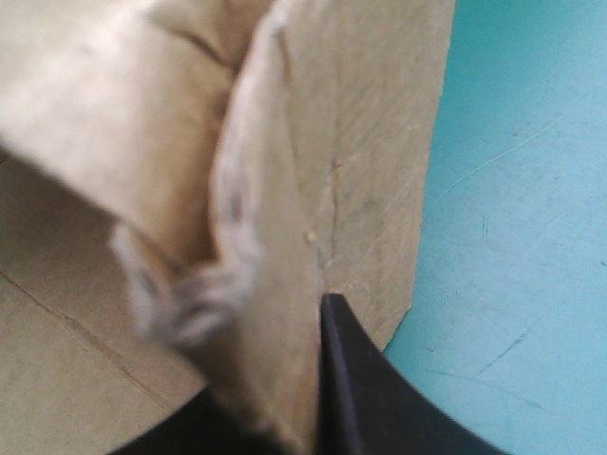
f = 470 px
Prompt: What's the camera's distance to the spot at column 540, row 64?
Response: Roughly 254 millimetres.

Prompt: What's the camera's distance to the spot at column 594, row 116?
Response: Roughly 234 millimetres.

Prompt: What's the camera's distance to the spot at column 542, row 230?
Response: Roughly 217 millimetres.

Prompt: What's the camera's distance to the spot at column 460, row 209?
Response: Roughly 231 millimetres.

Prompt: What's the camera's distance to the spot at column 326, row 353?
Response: Roughly 94 millimetres.

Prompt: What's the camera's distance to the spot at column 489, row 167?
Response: Roughly 237 millimetres.

